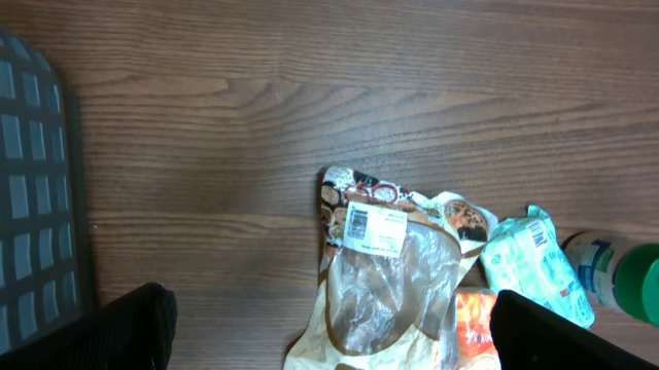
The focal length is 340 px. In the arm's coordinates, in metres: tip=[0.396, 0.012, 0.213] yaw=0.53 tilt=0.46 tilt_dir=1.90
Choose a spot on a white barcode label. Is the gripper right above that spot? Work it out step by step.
White barcode label: at (376, 224)
Spot straight below the gripper: (306, 219)
Gap right in the image ~ 0.055 m
Gap up in the image ~ 0.001 m
Image right, in the arm's axes = (cos(yaw), sin(yaw)) = (cos(0.53), sin(0.53)) = (0.863, 0.506)
Image up, in the arm's axes = (-sin(yaw), cos(yaw)) = (-0.506, 0.863)
Move = gap right * image right + gap up * image up = 0.055 * (0.863, 0.506) + 0.001 * (-0.506, 0.863) = (0.047, 0.029) m
Target = tip + move = (0.396, 0.012) + (0.047, 0.029) = (0.443, 0.041) m
Length of the move = sqrt(0.047**2 + 0.029**2) = 0.055 m
Lined up (within 0.02 m)? 0.055 >= 0.02, so no
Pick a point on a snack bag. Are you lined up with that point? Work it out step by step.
Snack bag: at (522, 257)
Spot straight below the gripper: (306, 219)
Gap right in the image ~ 0.202 m
Gap up in the image ~ -0.034 m
Image right, in the arm's axes = (cos(yaw), sin(yaw)) = (cos(0.53), sin(0.53)) = (0.863, 0.506)
Image up, in the arm's axes = (-sin(yaw), cos(yaw)) = (-0.506, 0.863)
Move = gap right * image right + gap up * image up = 0.202 * (0.863, 0.506) + (-0.034) * (-0.506, 0.863) = (0.192, 0.073) m
Target = tip + move = (0.396, 0.012) + (0.192, 0.073) = (0.588, 0.085) m
Length of the move = sqrt(0.192**2 + 0.073**2) = 0.205 m
Lined up (within 0.02 m)? 0.205 >= 0.02, so no
